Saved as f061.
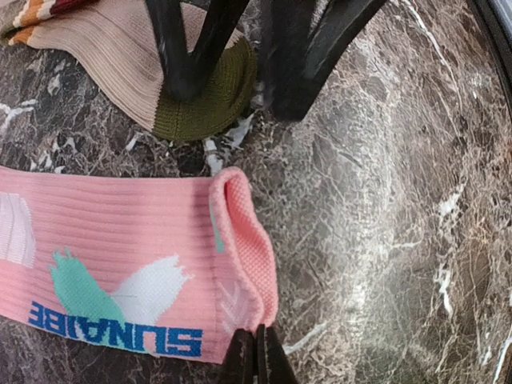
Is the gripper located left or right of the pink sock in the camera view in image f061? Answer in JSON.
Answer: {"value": "right"}
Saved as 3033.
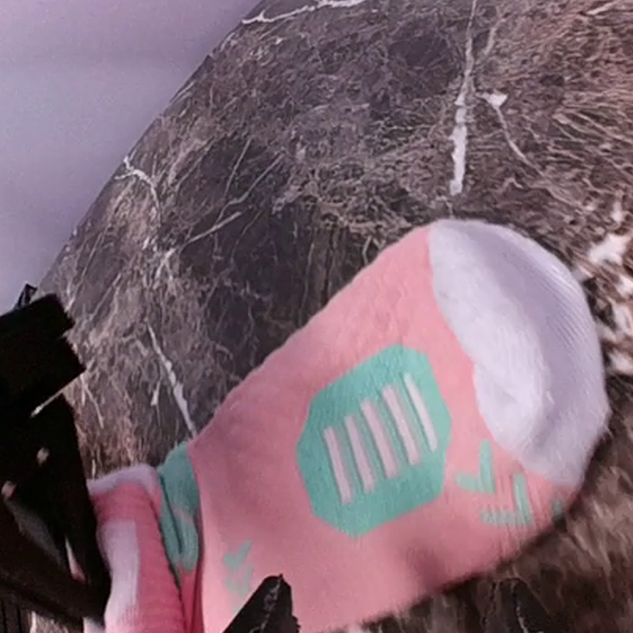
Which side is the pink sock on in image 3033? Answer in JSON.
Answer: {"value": "right"}
